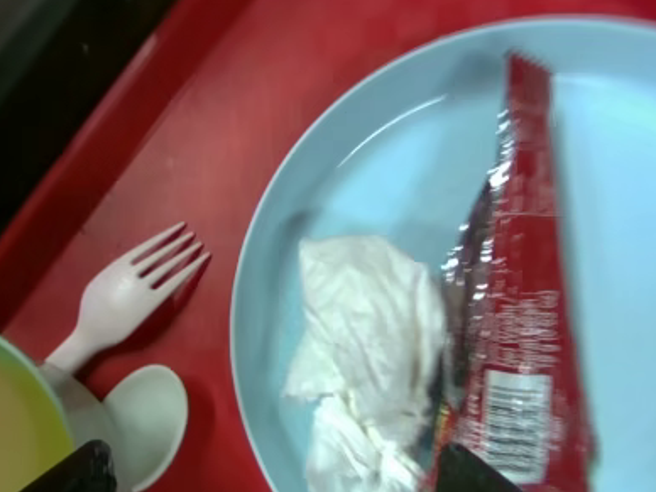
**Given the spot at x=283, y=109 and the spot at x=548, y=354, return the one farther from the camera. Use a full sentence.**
Out of the spot at x=283, y=109 and the spot at x=548, y=354, the one further from the camera is the spot at x=283, y=109.

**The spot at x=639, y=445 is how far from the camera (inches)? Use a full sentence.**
The photo places the spot at x=639, y=445 at a depth of 6.6 inches.

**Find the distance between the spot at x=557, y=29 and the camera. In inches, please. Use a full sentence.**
As far as I can tell, the spot at x=557, y=29 is 6.6 inches from the camera.

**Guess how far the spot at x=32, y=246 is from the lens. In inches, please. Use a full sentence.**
Seen from the camera, the spot at x=32, y=246 lies at a depth of 7.8 inches.

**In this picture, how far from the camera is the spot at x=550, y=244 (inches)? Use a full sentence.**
In camera coordinates, the spot at x=550, y=244 has a depth of 6.3 inches.

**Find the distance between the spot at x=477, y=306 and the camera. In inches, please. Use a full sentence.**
Along the camera's viewing axis, the spot at x=477, y=306 is 6.2 inches out.

